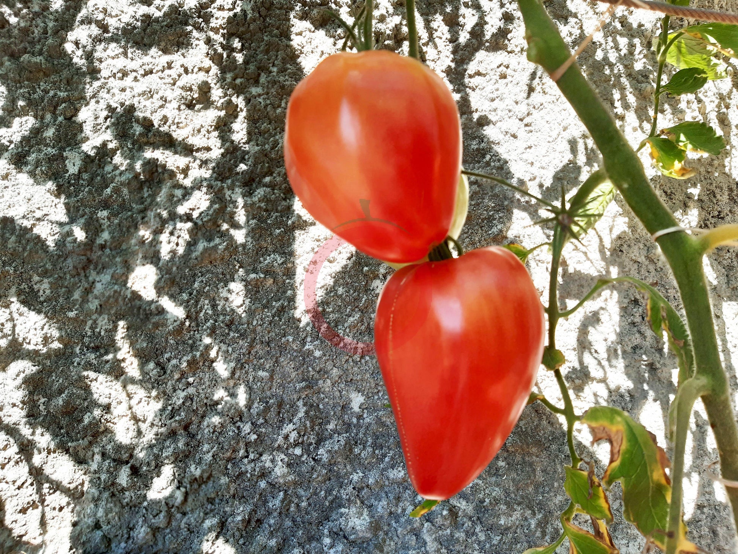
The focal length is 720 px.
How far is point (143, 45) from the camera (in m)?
0.443
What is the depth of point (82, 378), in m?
0.404
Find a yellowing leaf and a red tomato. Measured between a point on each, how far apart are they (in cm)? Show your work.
Yellowing leaf: pixel (695, 55), depth ≈ 37.7 cm
Red tomato: pixel (458, 362), depth ≈ 24.8 cm
Offset across the image ≈ 20.2 cm
Depth offset = 37.7 - 24.8 = 12.9 cm
Straight-line distance = √(offset across the image² + depth offset²) = √(20.2² + 12.9²) = 24.0 cm
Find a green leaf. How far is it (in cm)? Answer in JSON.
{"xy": [666, 325], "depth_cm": 30.2}
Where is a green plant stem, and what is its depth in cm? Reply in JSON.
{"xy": [553, 325], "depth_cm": 31.3}
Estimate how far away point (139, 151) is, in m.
0.436
